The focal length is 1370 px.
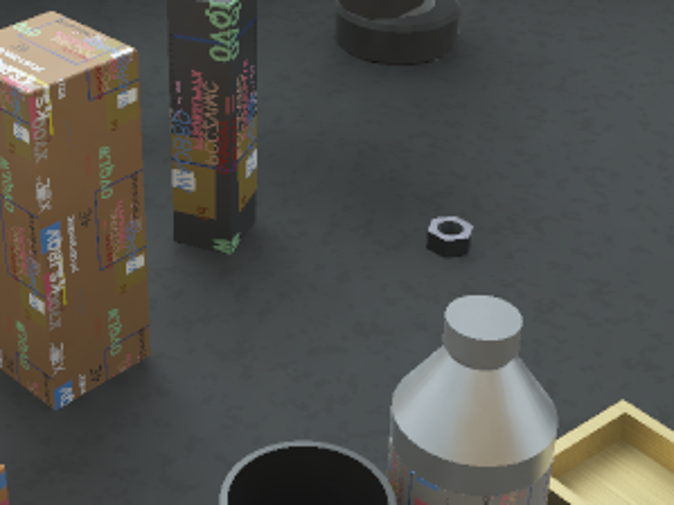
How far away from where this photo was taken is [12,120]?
0.646 metres

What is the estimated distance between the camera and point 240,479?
0.575m

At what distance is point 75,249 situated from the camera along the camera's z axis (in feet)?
2.278

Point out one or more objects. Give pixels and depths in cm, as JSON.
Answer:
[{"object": "box", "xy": [52, 201], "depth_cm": 66.8}, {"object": "bottle", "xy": [469, 485], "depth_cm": 56.3}]

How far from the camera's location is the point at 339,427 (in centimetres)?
73.6

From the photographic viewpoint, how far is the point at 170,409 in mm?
740

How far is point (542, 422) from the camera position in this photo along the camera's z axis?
56.9 centimetres

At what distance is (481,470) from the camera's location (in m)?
0.558

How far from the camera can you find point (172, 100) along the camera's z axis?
32.13 inches
